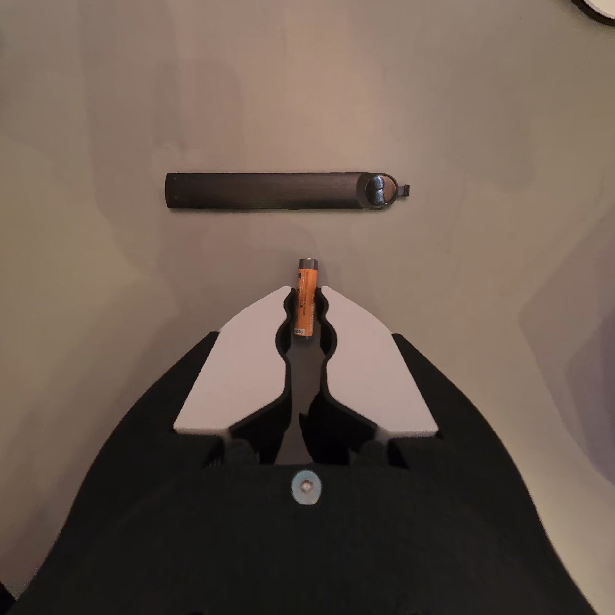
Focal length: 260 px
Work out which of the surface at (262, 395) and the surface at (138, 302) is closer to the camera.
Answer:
surface at (262, 395)
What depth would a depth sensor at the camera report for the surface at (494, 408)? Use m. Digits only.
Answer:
0.142
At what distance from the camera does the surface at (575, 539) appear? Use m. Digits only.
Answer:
0.141
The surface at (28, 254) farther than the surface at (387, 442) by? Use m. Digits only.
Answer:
0.094
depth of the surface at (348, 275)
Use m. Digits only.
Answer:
0.145
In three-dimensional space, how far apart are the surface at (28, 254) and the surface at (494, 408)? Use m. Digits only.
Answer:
0.286
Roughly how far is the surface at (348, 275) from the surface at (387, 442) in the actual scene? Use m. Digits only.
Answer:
0.097
